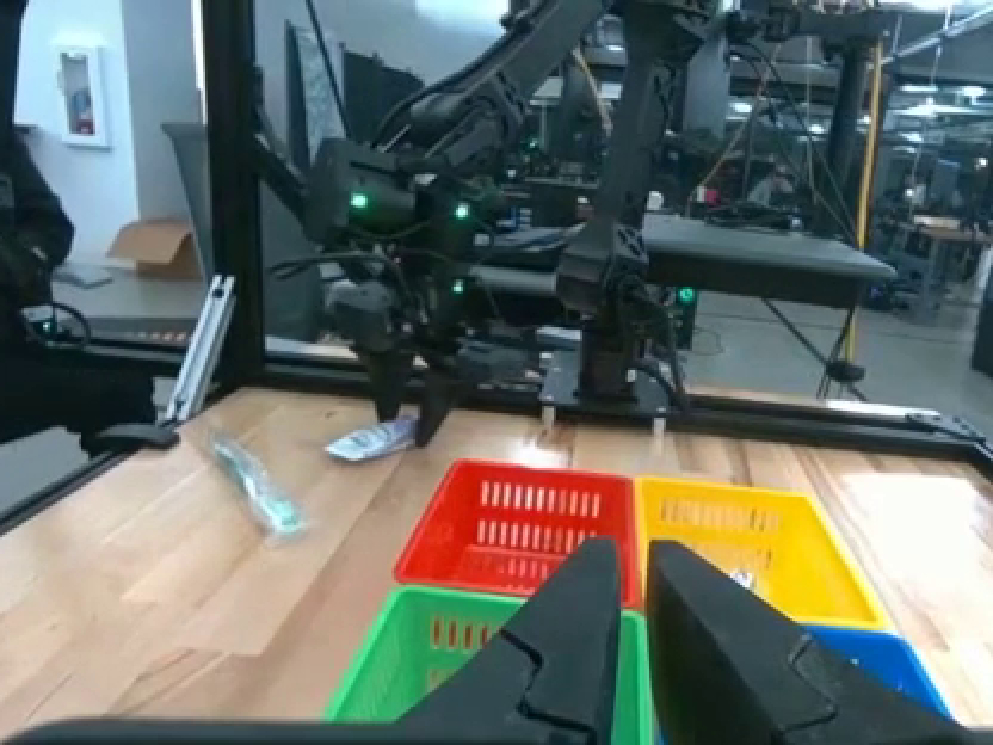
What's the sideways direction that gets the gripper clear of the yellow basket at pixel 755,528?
Left.
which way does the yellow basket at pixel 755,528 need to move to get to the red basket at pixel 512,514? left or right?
Left.
